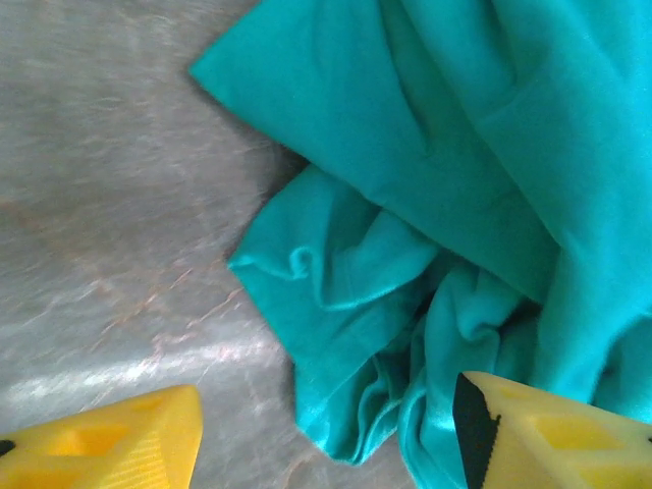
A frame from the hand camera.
the spot at (363, 139) depth (from camera)	13.4 cm.
Euclidean the teal t-shirt at (408, 234)–the spot at (56, 115)	11.2 cm.
depth gap the teal t-shirt at (408, 234) vs the spot at (56, 115)	3.3 cm.
camera-to-spot at (258, 32) distance	12.1 cm.
